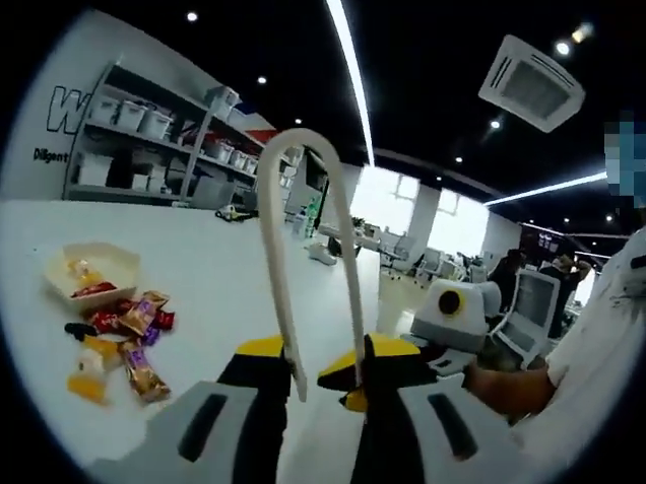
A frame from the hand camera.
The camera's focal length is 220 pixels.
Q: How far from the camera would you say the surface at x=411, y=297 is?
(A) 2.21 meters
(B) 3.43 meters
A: B
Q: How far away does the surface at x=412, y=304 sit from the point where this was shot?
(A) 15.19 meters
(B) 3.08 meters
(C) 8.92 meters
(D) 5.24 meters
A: B
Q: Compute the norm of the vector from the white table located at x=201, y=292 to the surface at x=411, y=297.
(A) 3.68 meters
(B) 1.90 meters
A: A
